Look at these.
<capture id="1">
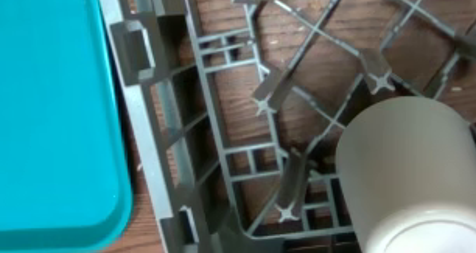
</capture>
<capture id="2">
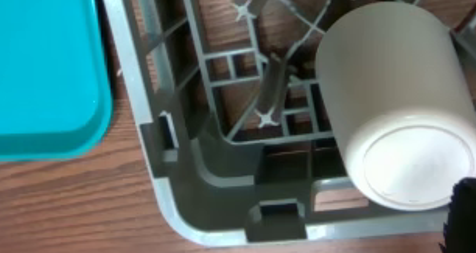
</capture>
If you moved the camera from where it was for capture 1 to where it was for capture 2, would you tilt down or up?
down
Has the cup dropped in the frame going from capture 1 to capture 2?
no
